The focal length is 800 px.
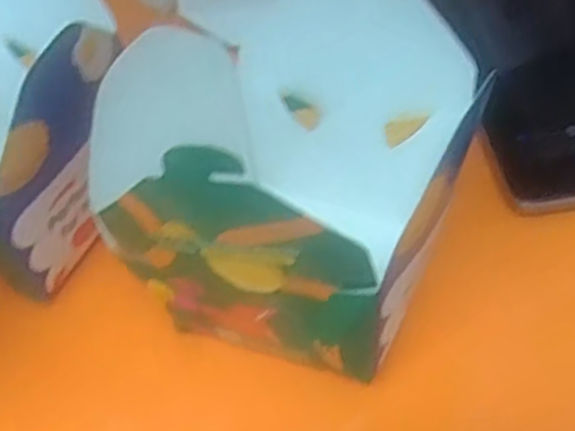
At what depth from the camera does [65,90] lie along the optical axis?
308mm

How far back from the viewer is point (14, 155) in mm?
291

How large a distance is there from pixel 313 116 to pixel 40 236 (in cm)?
12.6

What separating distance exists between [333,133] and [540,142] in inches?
4.19

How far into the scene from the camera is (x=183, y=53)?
12.04 inches

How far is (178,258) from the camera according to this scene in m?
0.279

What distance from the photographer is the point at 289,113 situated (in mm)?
353

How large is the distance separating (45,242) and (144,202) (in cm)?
9.5

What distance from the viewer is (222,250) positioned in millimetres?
264

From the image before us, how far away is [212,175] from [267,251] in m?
0.038

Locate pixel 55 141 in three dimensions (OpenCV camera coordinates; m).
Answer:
(-0.090, -0.029, 0.311)

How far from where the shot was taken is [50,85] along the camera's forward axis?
0.299 meters

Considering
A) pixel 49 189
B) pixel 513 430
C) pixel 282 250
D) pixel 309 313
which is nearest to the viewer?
pixel 282 250

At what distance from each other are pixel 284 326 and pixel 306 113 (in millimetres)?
103

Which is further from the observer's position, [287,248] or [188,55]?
[188,55]

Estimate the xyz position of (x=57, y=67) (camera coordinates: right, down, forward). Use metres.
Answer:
(-0.086, -0.055, 0.300)

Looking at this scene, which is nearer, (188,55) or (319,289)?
(319,289)

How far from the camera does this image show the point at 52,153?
313 mm

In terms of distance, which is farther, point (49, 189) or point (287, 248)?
point (49, 189)

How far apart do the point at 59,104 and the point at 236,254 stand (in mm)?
100

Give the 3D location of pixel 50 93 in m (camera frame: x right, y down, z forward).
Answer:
(-0.089, -0.046, 0.300)

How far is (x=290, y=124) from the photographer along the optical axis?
0.356 metres

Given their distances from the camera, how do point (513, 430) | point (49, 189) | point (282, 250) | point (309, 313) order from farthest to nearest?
point (513, 430)
point (49, 189)
point (309, 313)
point (282, 250)
